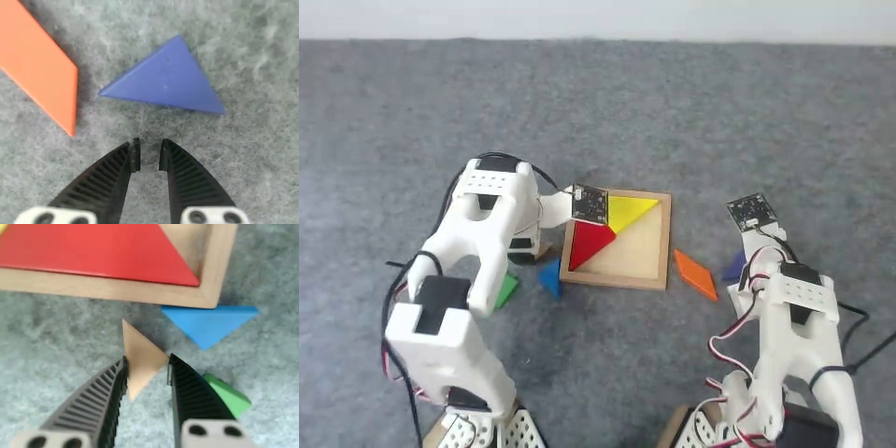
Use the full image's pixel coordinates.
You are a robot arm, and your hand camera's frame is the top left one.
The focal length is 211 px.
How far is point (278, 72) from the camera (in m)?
0.116
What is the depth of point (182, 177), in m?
0.095
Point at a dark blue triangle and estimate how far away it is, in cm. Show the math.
Position in the image: (168, 81)
Edge pixels: (161, 104), (171, 38)
Span in the image = sqrt((171 - 161)**2 + (104 - 38)**2) = 67 px
Real span ~ 3.2 cm
Distance = focal length * real span / span in the image = 211 * 3.2 / 67 = 10.1 cm
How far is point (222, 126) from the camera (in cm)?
12.4
